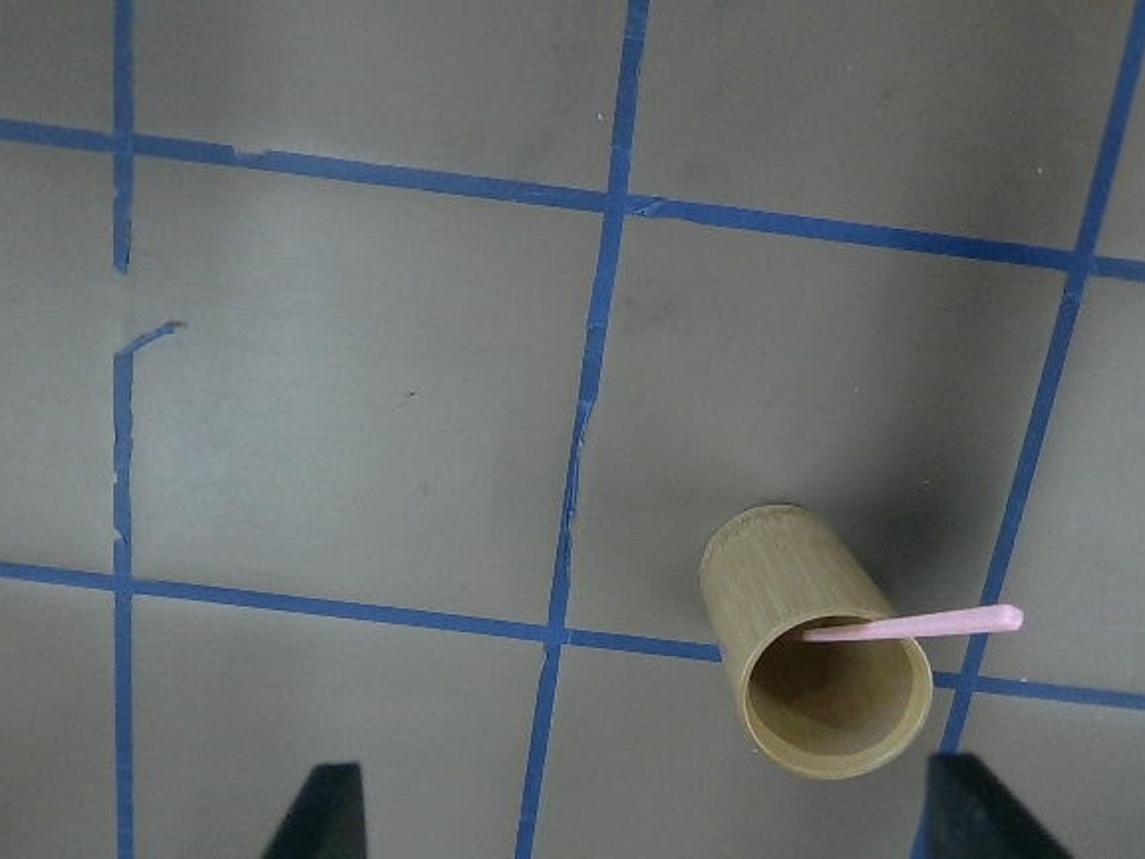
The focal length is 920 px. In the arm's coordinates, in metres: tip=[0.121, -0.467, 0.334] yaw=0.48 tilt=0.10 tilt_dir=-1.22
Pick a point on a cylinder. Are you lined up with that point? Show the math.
Cylinder: pixel (833, 712)
Going straight down, the gripper lands at: (601, 423)
Offset right in the picture ~ 0.106 m
Offset up in the picture ~ -0.127 m
Picture right, in the arm's axes = (cos(yaw), sin(yaw)) = (cos(0.48), sin(0.48)) = (0.887, 0.462)
Picture up, in the arm's axes = (-sin(yaw), cos(yaw)) = (-0.462, 0.887)
Move = offset right * picture right + offset up * picture up = 0.106 * (0.887, 0.462) + (-0.127) * (-0.462, 0.887) = (0.153, -0.064) m
Goal = tip + move = (0.121, -0.467) + (0.153, -0.064) = (0.274, -0.531) m
Distance to move = sqrt(0.153**2 + (-0.064)**2) = 0.166 m
Lined up (within 0.02 m)? 0.166 >= 0.02, so no
